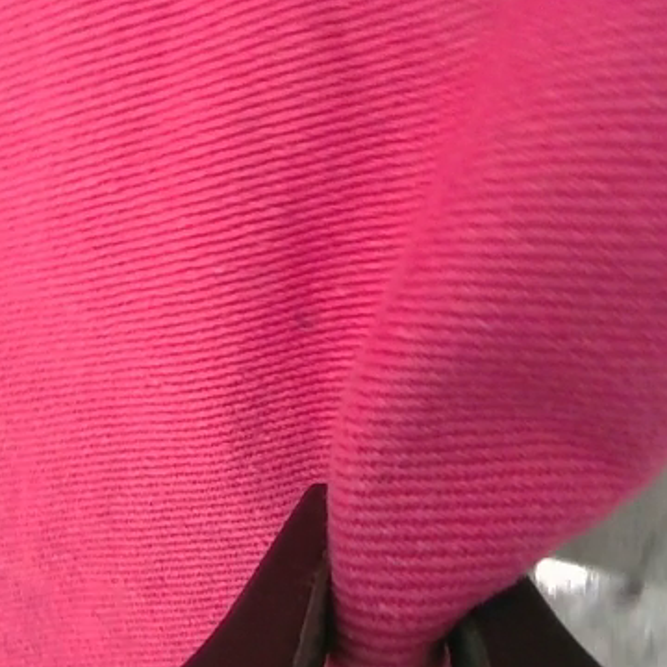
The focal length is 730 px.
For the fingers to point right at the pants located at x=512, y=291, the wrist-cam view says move up.
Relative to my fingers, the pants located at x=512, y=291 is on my right.
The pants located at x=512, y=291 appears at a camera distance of 3 inches.
